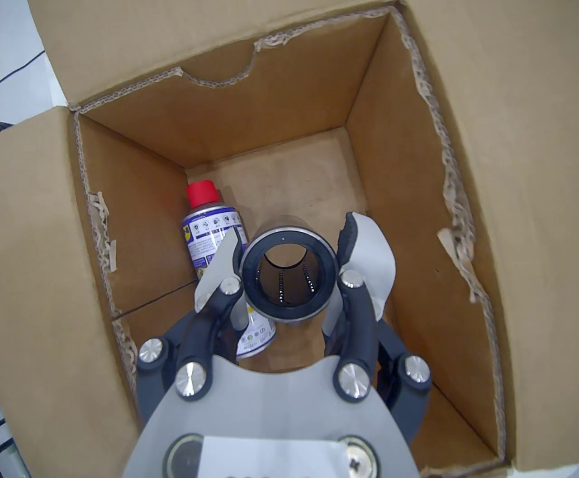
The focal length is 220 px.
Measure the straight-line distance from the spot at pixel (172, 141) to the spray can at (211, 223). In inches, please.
That's roughly 3.5 inches.
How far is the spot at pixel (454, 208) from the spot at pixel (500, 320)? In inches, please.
I get 2.6 inches.
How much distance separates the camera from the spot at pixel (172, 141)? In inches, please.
Maybe 8.2 inches.
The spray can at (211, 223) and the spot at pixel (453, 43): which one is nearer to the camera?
The spot at pixel (453, 43), by the look of it.
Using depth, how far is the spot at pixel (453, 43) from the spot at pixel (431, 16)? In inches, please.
That's roughly 0.8 inches.
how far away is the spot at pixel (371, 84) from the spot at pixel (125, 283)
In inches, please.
9.8 inches or so.
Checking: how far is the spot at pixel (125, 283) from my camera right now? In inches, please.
I'd estimate 6.0 inches.
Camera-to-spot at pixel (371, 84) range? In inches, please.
It's about 6.9 inches away.
